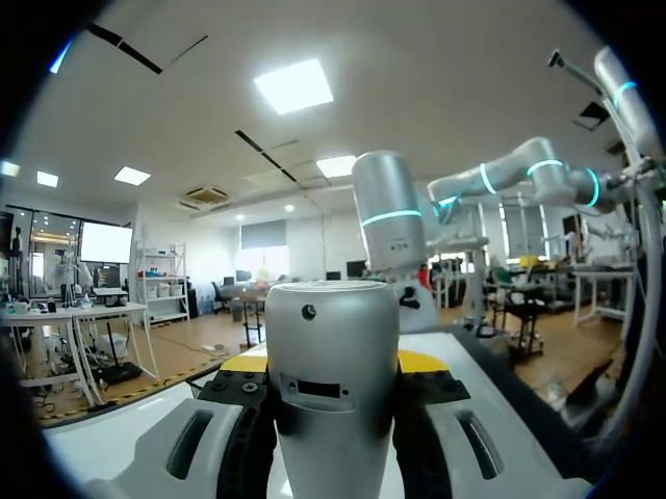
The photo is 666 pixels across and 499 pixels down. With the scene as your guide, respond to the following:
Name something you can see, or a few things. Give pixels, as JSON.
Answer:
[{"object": "inspection probe", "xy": [334, 373]}]

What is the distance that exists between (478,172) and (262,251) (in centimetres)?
520.3

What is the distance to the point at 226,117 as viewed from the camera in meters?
1.792

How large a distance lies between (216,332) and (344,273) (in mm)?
2913

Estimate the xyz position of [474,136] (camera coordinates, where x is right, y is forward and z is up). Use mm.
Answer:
(1840, 2237, 1630)

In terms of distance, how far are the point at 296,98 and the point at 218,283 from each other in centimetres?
487.5

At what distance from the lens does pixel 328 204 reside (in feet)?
15.522

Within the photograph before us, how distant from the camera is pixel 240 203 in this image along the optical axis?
4.336 meters

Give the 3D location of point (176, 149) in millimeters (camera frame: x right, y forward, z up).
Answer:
(-2107, 2045, 1409)

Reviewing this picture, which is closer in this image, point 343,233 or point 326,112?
point 326,112

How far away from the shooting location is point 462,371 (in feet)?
1.177

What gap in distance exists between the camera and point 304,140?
2.519 meters

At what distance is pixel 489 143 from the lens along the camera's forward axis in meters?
2.330

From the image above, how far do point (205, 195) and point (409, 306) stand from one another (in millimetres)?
4570

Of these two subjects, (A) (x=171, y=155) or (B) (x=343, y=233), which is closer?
(A) (x=171, y=155)

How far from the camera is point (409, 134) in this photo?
94.96 inches

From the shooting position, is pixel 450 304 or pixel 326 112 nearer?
pixel 326 112

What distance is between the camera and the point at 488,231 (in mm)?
4124
